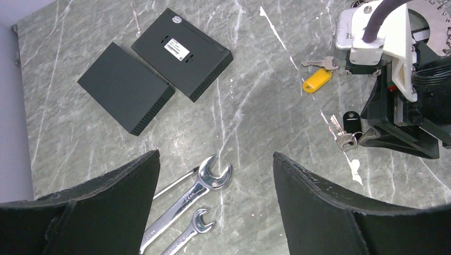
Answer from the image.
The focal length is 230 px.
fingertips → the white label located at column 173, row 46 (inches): 11.8
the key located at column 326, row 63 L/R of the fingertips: right
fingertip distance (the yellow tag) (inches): 10.3
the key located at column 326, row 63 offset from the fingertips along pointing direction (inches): 8.6
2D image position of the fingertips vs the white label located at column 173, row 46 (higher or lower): lower
